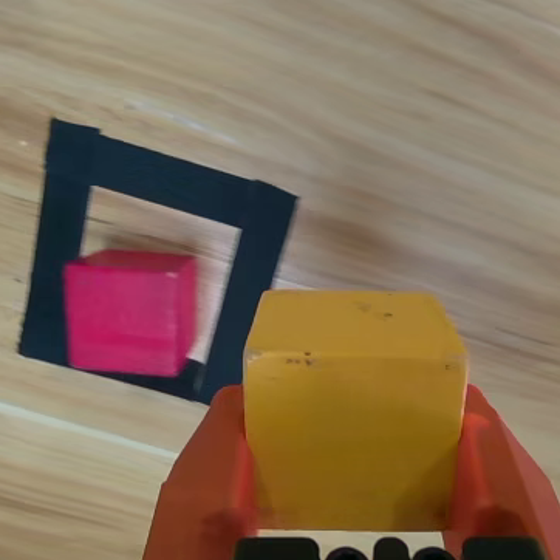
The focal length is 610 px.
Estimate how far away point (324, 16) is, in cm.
22.4
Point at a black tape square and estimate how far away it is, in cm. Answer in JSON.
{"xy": [68, 191], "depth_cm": 24.8}
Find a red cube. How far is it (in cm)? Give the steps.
Location: (132, 311)
Endpoints: (65, 313), (198, 313)
Size in the image = 198 - 65 = 133 px
True size ≈ 5.3 cm
Depth = focal length × true size / size in the image = 610 × 5.3 / 133 = 24.3 cm
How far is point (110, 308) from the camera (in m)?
0.22
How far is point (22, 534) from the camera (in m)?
0.31
